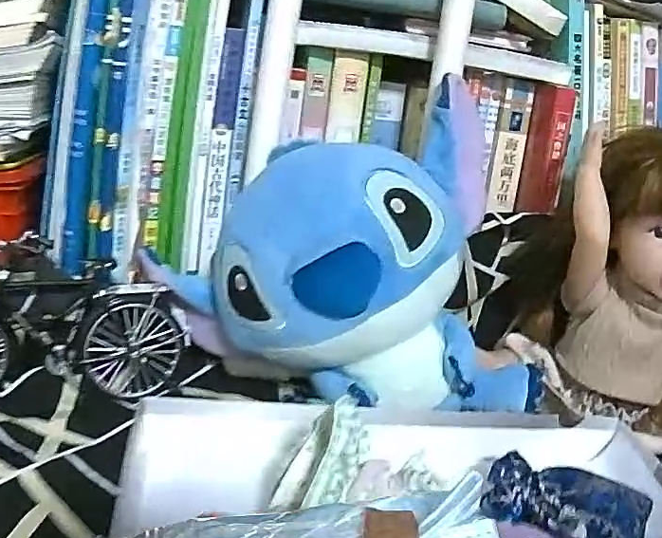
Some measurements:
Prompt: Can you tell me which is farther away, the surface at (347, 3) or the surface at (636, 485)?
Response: The surface at (347, 3).

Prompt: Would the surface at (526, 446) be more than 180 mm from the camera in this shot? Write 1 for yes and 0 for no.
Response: 1

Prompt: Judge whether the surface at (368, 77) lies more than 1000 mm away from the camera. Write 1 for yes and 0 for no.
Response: 0

